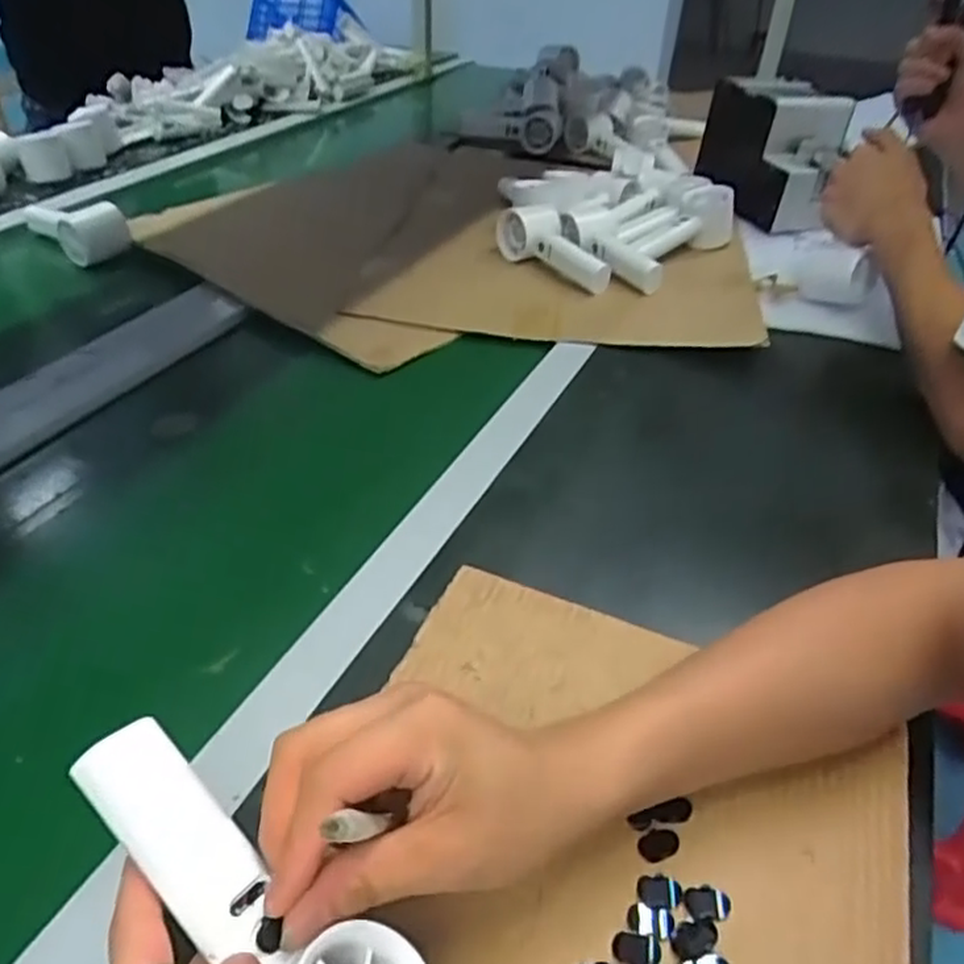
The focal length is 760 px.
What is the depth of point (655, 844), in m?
0.353
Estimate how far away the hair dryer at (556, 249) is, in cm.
83.3
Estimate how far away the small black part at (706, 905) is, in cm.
33.4
